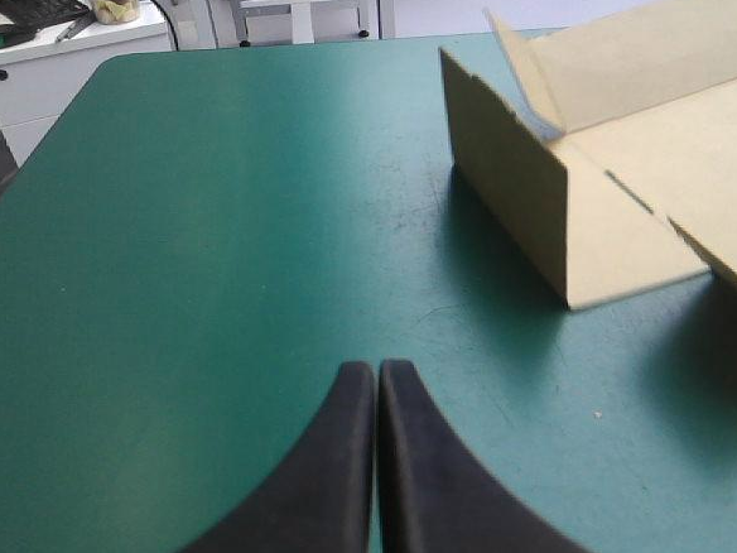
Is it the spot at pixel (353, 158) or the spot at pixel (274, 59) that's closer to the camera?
the spot at pixel (353, 158)
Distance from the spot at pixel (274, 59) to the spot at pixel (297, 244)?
about 337 mm
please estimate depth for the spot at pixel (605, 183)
about 480 mm
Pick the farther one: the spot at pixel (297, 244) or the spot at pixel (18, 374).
the spot at pixel (297, 244)
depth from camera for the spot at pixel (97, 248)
about 454 mm
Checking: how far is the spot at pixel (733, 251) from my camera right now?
about 413 mm
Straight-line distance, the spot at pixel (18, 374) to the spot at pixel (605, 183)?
about 420 mm
